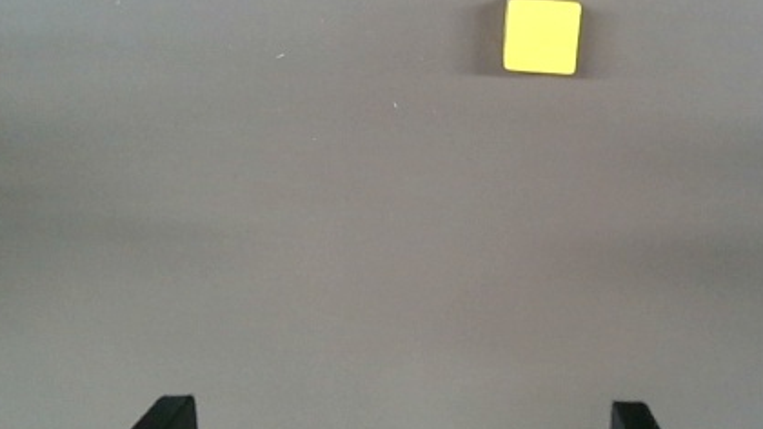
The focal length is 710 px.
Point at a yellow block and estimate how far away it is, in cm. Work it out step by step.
Pixel: (544, 28)
Edges: (506, 33), (578, 38)
Span in the image = sqrt((578 - 506)**2 + (38 - 33)**2) = 72 px
Real span ~ 5.0 cm
Depth = focal length * real span / span in the image = 710 * 5.0 / 72 = 49.3 cm
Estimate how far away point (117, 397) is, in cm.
63.4
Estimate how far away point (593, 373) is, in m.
0.61
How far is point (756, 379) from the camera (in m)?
0.60
